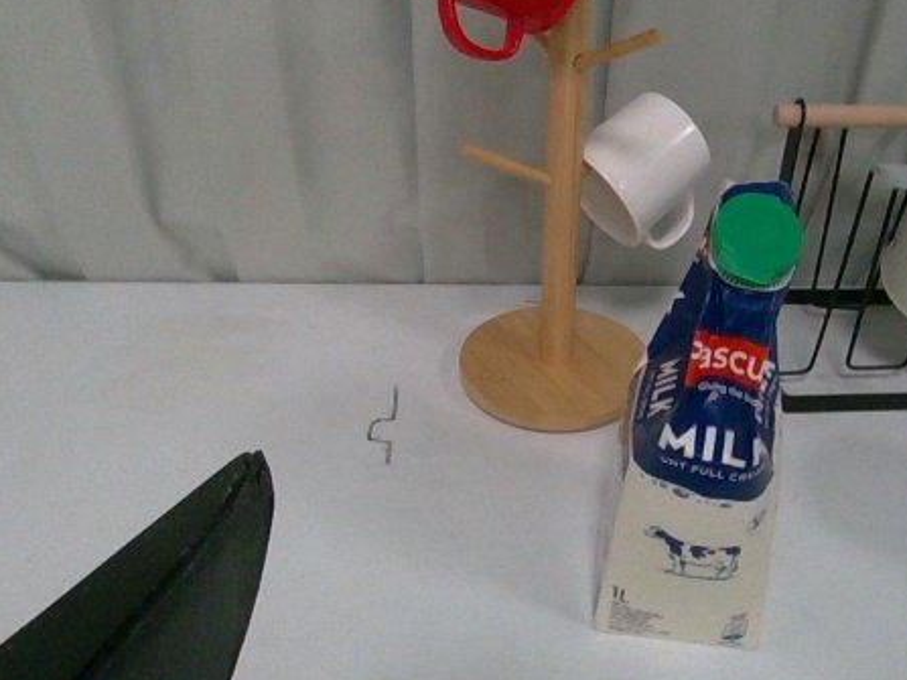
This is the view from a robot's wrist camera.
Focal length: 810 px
Operator: Suppose a camera move to centre the cup is too large. Which side of centre will the cup end up on, right or left?
Robot: Left
Operator: Someone sees this photo reflected in a mirror. Which half, right or left, should they look at to find the cup?
Robot: Left
Operator: Would a sticker reading 'bigger of the pair' be misplaced if it went on the cup rather than the green cap seen at <755, 236>?
Robot: No
Operator: When grasped by the same hand, would the green cap seen at <755, 236> stick out less far from the fingers than the cup?
Robot: Yes
